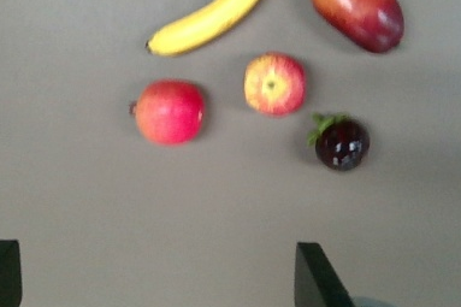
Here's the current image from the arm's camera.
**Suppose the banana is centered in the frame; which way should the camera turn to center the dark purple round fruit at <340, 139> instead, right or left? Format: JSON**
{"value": "right"}

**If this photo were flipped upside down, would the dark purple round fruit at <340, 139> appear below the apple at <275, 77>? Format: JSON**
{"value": "no"}

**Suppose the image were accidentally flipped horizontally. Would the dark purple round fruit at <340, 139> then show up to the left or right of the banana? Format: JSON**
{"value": "left"}

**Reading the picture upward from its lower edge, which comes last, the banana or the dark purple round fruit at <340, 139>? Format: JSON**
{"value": "the banana"}

